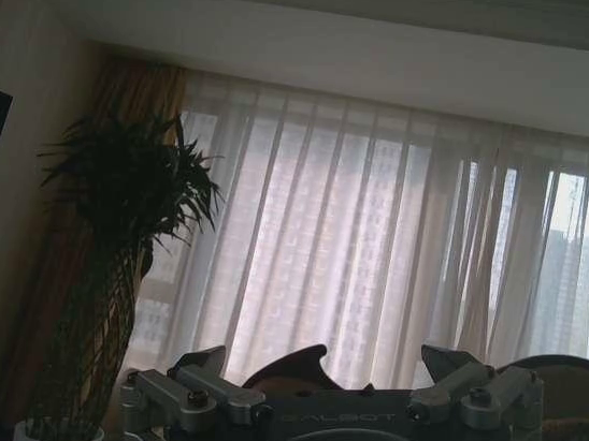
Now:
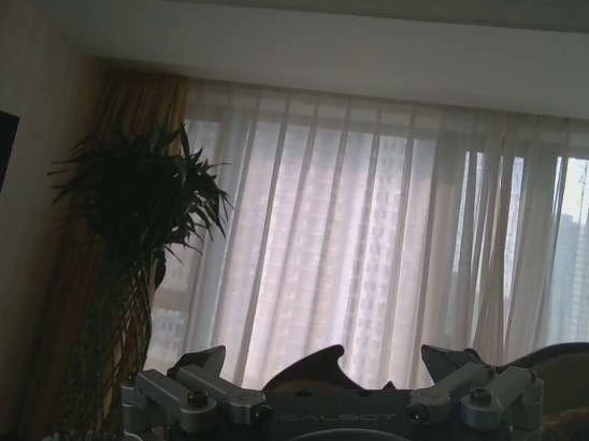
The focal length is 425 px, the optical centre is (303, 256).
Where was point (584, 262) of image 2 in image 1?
[569, 277]
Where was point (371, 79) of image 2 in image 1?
[370, 83]
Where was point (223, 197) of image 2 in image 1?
[215, 191]
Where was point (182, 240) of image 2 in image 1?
[170, 231]
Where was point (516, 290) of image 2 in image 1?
[501, 300]
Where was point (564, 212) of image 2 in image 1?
[553, 227]
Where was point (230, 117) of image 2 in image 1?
[228, 111]
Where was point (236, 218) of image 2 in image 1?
[228, 214]
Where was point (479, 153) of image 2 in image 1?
[473, 163]
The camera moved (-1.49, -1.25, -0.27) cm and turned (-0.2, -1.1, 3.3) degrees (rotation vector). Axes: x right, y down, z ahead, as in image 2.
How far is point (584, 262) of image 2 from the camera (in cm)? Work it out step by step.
Match in image 1: (569, 277)
Lens distortion: small
Corrected for the turn = (569, 277) rotated by (0.2, 1.1, -3.3) degrees = (581, 260)
Parallax in x = 581 − 584 = -3 px, too small to triangulate
Depth by eye ≈ 233.4 cm
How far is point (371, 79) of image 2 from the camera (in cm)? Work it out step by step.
Match in image 1: (370, 83)
Lens distortion: small
Corrected for the turn = (370, 83) rotated by (0.2, 1.1, -3.3) degrees = (368, 77)
Parallax in x = 368 − 371 = -3 px, too small to triangulate
Depth by eye ≈ 218.9 cm
